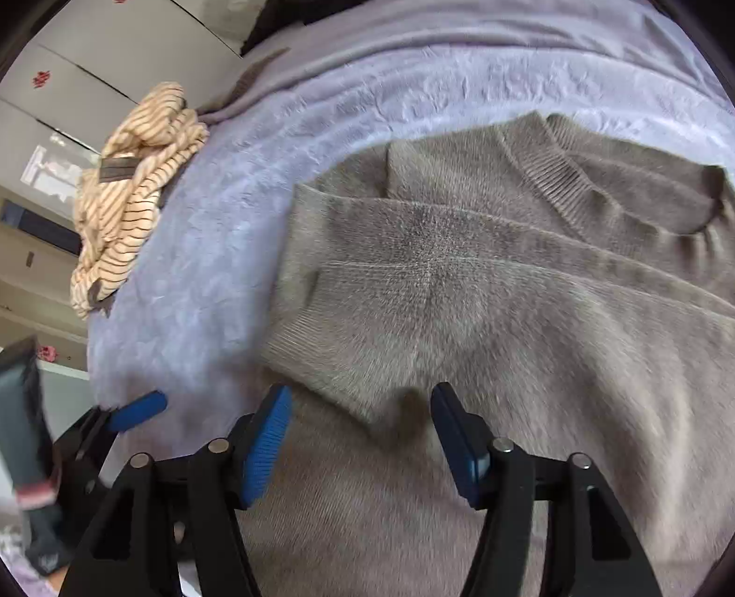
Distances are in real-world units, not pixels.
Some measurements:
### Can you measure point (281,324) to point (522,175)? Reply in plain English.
Best guess: 177 mm.

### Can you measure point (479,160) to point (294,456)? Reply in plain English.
Best guess: 208 mm.

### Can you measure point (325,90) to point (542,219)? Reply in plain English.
Best guess: 298 mm.

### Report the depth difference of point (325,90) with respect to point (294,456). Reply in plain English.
Estimated 132 mm.

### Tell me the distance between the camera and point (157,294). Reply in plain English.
307 mm from the camera.

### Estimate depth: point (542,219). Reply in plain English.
It's roughly 125 mm from the lens.

